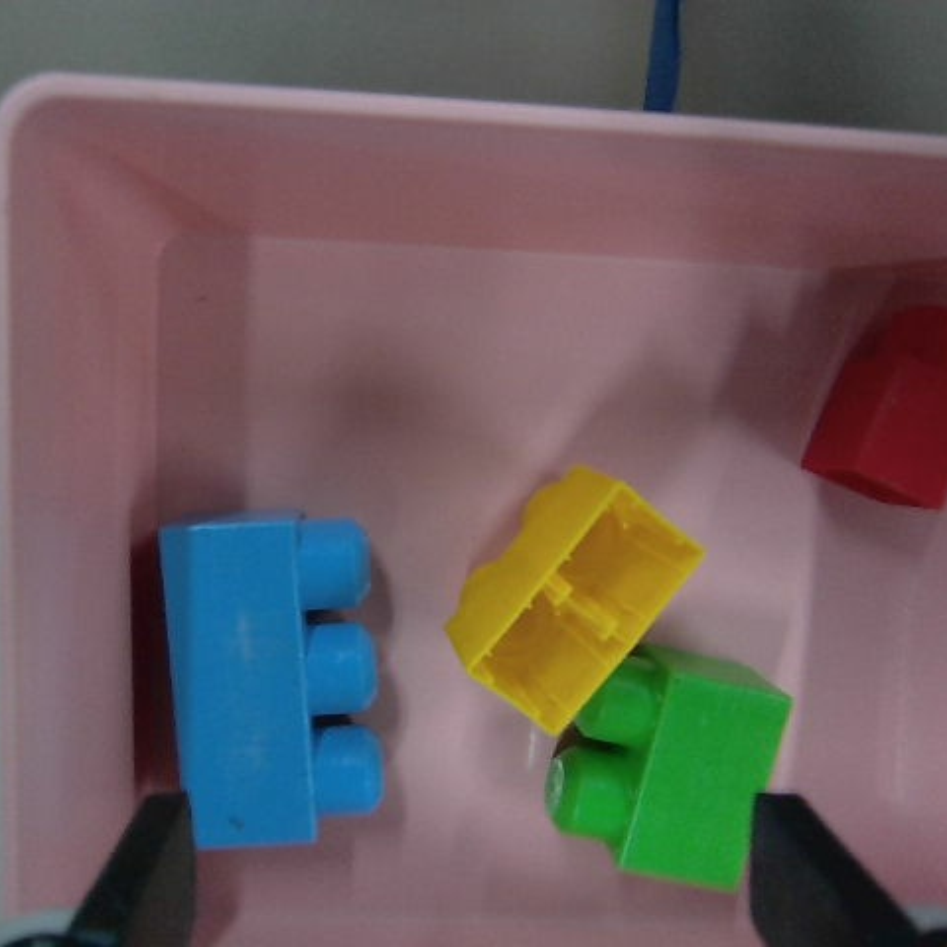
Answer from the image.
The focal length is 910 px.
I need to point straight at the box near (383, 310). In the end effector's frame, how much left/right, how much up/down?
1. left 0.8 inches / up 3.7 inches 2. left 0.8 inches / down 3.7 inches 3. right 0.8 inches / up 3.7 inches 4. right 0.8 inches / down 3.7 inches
1

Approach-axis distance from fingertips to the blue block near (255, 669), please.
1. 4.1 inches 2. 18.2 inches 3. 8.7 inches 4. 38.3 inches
1

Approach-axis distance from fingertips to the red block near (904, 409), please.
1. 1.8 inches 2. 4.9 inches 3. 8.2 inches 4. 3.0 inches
2

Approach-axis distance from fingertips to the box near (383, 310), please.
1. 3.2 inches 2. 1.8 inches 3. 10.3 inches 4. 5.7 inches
4

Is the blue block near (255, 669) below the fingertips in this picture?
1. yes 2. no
2

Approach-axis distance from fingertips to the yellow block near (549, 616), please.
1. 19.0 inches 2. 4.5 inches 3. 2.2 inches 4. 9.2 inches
2

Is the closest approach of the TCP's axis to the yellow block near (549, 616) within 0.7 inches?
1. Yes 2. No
2

